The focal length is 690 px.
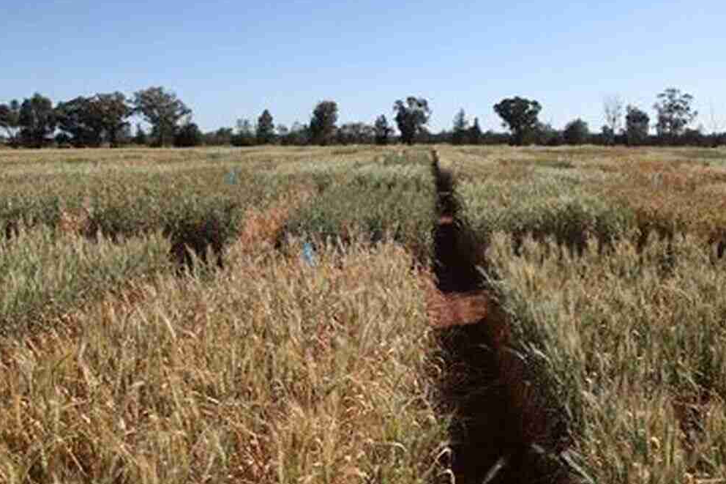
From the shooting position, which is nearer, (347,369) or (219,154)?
(347,369)

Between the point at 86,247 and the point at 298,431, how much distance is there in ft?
16.0

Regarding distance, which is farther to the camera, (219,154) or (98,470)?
(219,154)

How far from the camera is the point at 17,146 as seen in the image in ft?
268

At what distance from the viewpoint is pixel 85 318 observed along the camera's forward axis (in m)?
4.09

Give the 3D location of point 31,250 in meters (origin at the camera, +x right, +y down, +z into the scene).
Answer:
(-2.83, 0.07, 6.10)

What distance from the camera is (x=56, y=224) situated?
437 inches

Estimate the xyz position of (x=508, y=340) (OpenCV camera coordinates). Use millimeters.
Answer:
(1083, 735, 5130)

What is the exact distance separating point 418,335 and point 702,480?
243cm

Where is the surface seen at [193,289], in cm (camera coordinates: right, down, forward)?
(-113, 32, 473)

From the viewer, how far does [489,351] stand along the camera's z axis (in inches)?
227

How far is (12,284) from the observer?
4773 mm

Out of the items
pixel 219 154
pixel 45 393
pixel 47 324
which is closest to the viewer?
pixel 45 393

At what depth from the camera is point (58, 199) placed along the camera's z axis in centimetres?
1213

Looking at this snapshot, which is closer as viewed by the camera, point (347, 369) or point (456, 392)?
point (347, 369)

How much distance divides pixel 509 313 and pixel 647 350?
53.4 inches

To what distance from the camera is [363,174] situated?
62.3 ft

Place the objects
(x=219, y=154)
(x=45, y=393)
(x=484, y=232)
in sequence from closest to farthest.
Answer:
(x=45, y=393), (x=484, y=232), (x=219, y=154)

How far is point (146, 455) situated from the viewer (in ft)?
8.22

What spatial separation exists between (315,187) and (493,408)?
12309 mm

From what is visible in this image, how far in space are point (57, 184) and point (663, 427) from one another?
51.5 ft

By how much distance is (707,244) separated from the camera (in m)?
7.55

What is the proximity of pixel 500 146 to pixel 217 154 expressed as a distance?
3413 centimetres
